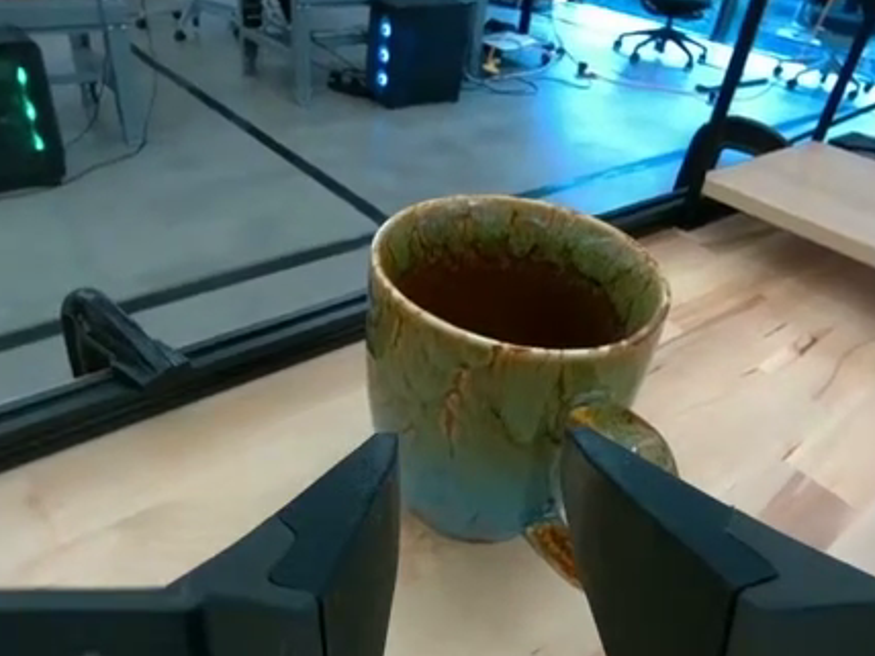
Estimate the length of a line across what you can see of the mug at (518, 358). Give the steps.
Actual size ~ 12.6 cm
Edge pixels: (513, 199), (525, 536)
Apparent size = sqrt((525 - 513)**2 + (536 - 199)**2) = 337 px
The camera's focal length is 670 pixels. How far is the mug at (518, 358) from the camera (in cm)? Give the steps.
Distance from the camera = focal length * actual size / apparent size = 670 * 12.6 / 337 = 25.1 cm
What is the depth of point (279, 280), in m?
1.901
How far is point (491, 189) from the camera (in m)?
2.583
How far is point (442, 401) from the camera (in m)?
0.199
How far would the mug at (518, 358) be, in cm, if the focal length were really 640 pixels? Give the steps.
Distance from the camera = focal length * actual size / apparent size = 640 * 12.6 / 337 = 23.9 cm
